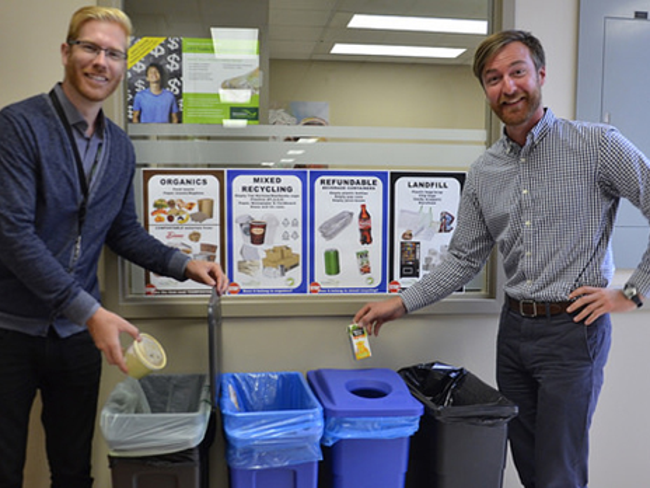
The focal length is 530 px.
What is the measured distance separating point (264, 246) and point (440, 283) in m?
0.68

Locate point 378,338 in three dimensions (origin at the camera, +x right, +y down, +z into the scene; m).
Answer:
(0.22, 0.38, 2.15)

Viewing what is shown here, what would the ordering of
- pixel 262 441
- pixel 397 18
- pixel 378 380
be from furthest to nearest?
1. pixel 397 18
2. pixel 378 380
3. pixel 262 441

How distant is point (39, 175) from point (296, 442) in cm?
99

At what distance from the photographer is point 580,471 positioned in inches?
63.5

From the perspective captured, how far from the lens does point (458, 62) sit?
2128mm

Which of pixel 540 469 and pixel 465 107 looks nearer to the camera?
pixel 540 469

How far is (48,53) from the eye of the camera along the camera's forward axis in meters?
1.85

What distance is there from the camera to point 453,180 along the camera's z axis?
7.04 ft

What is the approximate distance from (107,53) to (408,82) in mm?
1153

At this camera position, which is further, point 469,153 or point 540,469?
point 469,153

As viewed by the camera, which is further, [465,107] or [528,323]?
[465,107]

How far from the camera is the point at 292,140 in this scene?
2057 millimetres

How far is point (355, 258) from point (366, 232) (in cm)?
11

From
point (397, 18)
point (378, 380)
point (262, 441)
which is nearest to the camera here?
point (262, 441)

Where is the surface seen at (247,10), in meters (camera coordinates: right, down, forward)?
(-0.30, -0.89, 2.04)

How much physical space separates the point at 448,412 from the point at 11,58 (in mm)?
1867

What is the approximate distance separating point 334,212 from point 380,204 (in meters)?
0.19

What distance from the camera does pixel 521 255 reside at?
165 centimetres

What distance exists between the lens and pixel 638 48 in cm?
218

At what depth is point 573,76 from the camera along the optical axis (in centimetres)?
216

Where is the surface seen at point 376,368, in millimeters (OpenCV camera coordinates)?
(196, 477, 2057)

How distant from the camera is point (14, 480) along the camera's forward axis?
1.47 m
